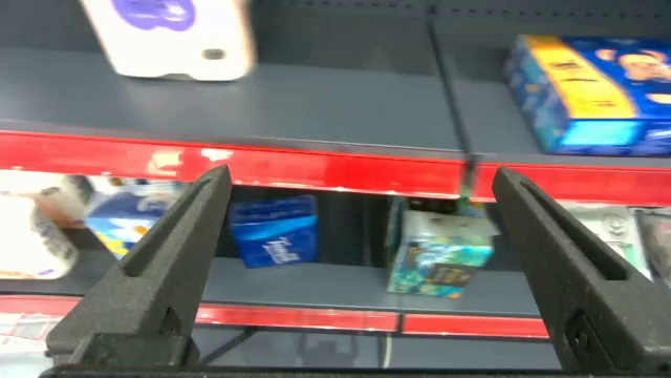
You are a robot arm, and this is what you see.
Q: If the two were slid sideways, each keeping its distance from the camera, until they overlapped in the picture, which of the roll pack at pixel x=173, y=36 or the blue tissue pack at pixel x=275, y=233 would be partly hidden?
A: The blue tissue pack.
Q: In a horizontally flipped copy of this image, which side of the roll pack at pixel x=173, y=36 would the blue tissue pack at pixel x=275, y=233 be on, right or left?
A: Left.
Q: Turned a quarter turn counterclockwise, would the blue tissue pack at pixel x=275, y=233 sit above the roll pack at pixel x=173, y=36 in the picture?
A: Yes.
